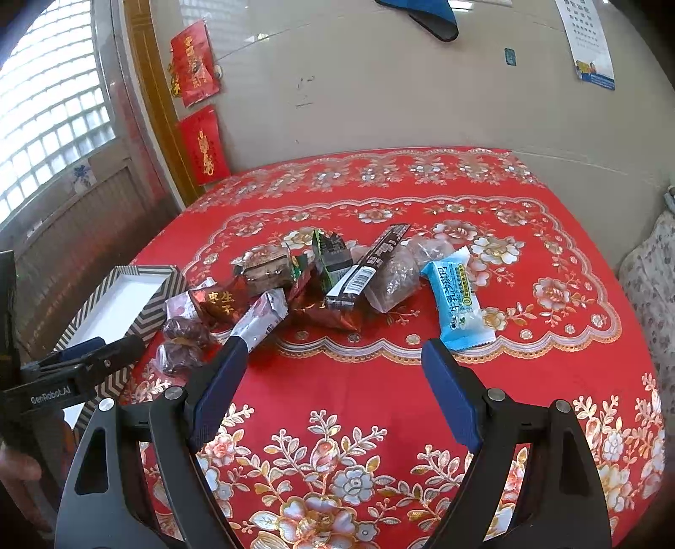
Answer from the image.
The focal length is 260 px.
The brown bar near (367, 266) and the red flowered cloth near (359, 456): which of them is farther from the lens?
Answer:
The brown bar is the farther one.
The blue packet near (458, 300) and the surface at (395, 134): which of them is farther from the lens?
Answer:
The surface at (395, 134) is the farther one.
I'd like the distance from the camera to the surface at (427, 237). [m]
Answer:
It's 0.299m away.
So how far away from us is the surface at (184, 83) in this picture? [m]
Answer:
Roughly 0.566m.
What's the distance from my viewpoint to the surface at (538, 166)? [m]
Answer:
Maybe 0.510m.
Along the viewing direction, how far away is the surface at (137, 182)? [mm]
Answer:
Its depth is about 611mm.
